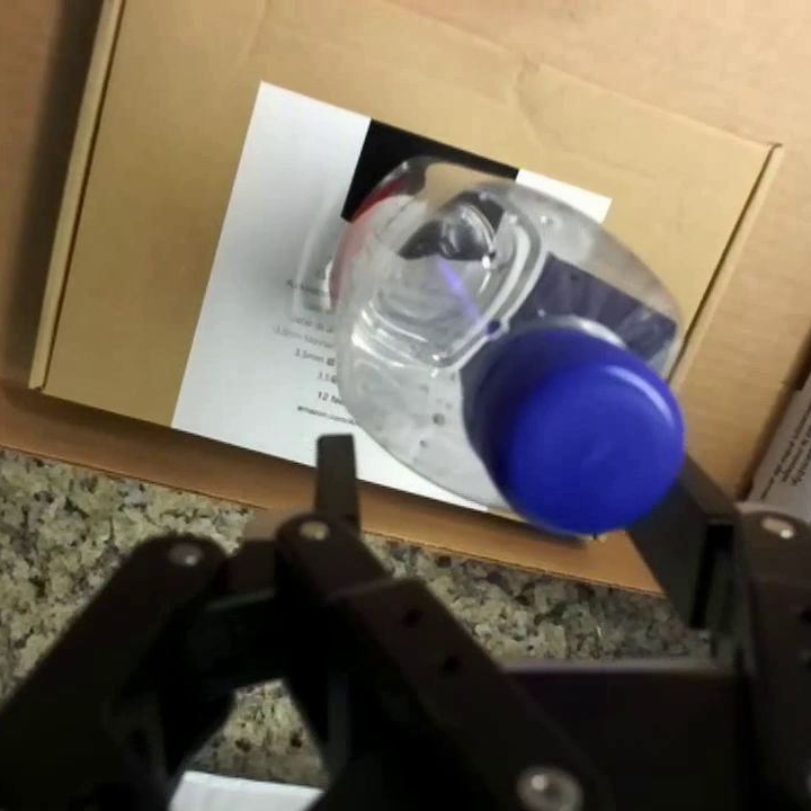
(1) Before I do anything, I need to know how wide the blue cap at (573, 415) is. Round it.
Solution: 3 cm.
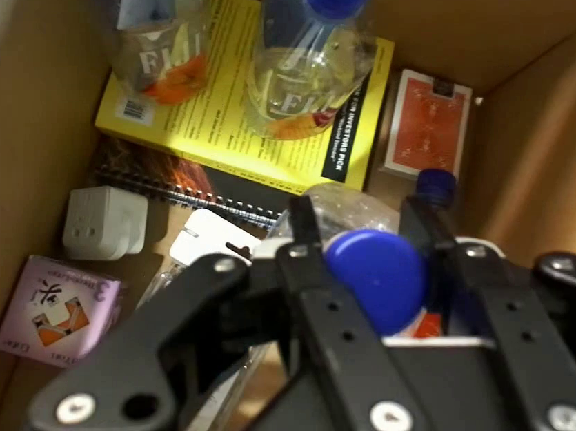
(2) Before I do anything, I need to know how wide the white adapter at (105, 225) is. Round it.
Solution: 6 cm.
